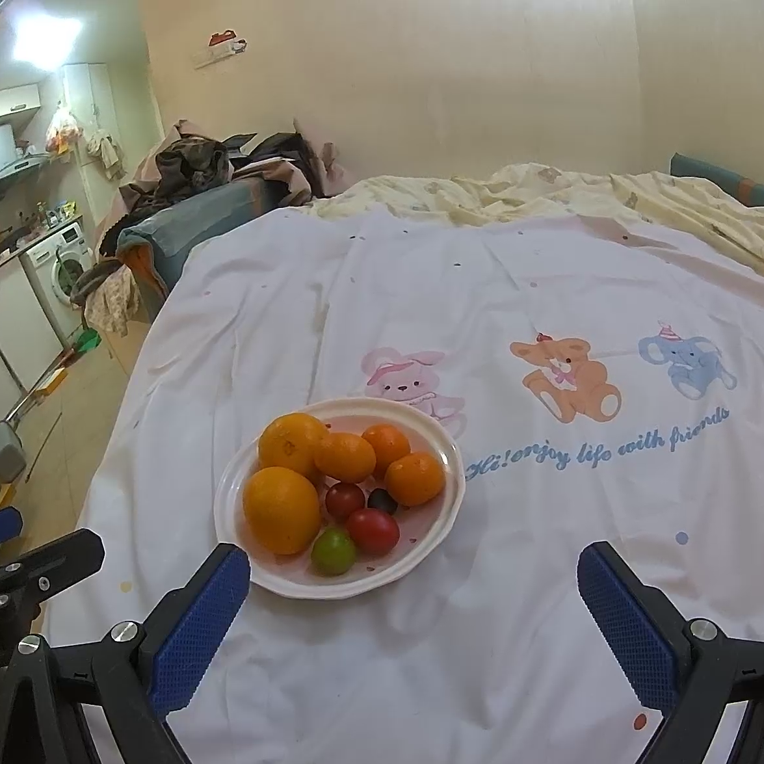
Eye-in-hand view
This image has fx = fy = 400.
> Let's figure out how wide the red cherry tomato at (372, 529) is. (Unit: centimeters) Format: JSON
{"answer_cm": 3.7}
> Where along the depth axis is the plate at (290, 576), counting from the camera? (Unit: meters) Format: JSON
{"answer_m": 0.259}
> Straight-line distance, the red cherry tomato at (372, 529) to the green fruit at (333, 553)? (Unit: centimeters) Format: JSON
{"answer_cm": 3.1}
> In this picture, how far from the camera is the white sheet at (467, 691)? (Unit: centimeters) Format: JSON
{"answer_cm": 19.3}
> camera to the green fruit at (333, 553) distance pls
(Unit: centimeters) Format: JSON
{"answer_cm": 25.7}
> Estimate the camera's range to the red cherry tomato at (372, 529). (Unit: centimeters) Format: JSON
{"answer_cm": 26.6}
